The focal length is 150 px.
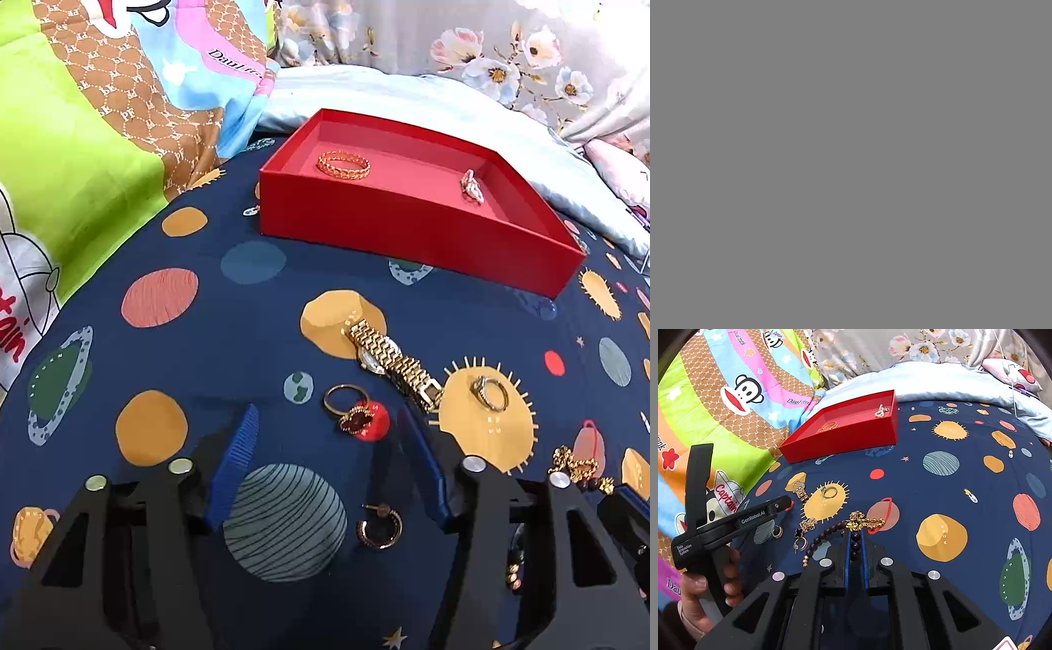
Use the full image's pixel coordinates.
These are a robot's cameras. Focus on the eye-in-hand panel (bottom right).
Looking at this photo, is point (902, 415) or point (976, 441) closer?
point (976, 441)

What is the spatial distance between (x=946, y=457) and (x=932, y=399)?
0.916 ft

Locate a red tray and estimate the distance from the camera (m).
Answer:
(844,440), 0.241 m

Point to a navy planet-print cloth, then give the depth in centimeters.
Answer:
[941,482], 15.3 centimeters

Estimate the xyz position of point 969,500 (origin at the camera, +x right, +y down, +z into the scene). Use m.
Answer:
(0.116, 0.005, 0.125)

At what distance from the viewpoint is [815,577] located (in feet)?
0.214

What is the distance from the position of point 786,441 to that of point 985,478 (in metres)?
0.373

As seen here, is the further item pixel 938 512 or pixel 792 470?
pixel 792 470

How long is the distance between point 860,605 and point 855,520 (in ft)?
0.285

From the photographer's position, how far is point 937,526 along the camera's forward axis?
123 mm

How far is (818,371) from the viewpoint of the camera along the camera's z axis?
0.791 meters

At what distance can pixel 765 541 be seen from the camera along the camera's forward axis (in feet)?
0.601

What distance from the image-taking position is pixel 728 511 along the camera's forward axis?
27.8cm

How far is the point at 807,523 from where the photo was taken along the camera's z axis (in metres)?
0.181

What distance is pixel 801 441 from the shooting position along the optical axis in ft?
0.859

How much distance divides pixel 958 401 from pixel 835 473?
0.402m

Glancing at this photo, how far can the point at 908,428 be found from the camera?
25.5 centimetres

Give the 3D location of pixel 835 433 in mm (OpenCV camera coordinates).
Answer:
(-34, -101, 233)

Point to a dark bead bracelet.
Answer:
[830,530]

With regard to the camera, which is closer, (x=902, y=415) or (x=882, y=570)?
(x=882, y=570)
